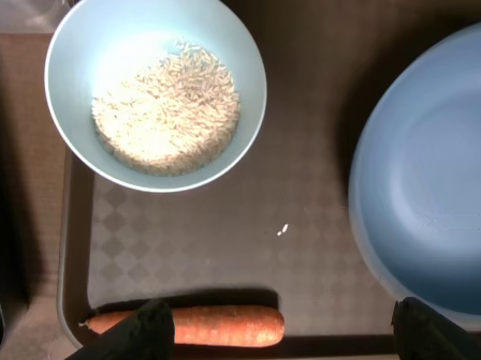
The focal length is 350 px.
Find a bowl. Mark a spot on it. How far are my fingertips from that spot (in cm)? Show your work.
Where the fingertips would meet: pixel (277, 316), depth ≈ 9.5 cm
Bowl: pixel (112, 33), depth ≈ 21.1 cm
Ahead = object depth − fingertip depth = 21.1 − 9.5 = 11.6 cm
Right of the fingertips ≈ -10.2 cm
Down from the fingertips ≈ -13.2 cm
Distance = √(ahead² + right² + down²) = √(11.6² + (-10.2)² + (-13.2)²) = 20.3 cm
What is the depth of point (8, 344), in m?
0.229
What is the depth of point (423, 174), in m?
0.273
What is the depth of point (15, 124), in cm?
22.3
